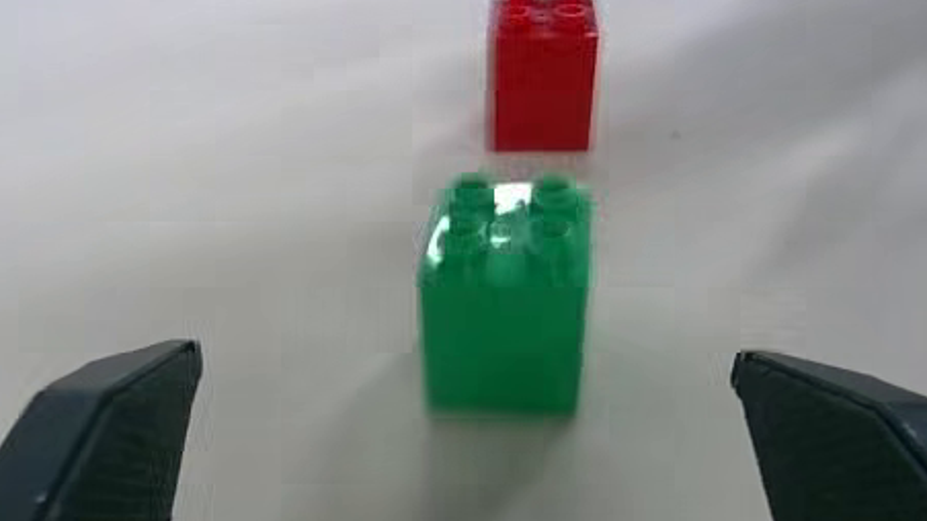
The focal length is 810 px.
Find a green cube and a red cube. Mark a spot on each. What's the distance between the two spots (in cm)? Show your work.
Green cube: pixel (507, 298), depth ≈ 16.0 cm
Red cube: pixel (546, 70), depth ≈ 24.7 cm
Gap across the image ≈ 7.6 cm
Depth gap = 24.7 - 16.0 = 8.7 cm
Total distance = sqrt(gap across the image^2 + depth gap^2) = sqrt(7.6^2 + 8.7^2) = 11.6 cm
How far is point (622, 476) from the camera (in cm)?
15.6
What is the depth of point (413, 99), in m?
0.295
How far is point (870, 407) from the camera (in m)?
0.075
